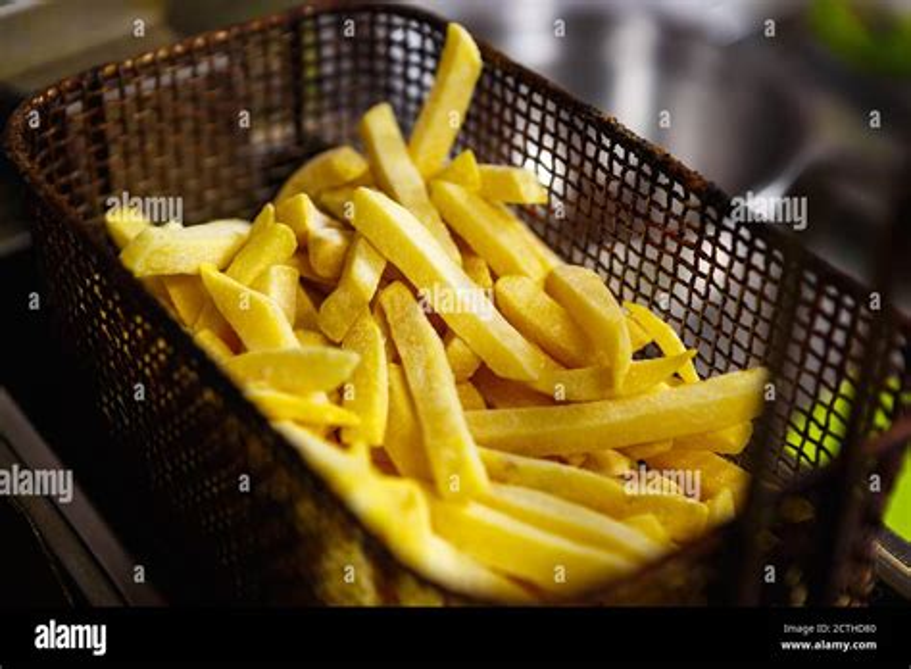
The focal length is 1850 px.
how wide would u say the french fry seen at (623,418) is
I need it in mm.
12 millimetres.
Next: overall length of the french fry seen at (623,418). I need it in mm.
74 millimetres.
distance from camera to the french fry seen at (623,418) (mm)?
476 millimetres.
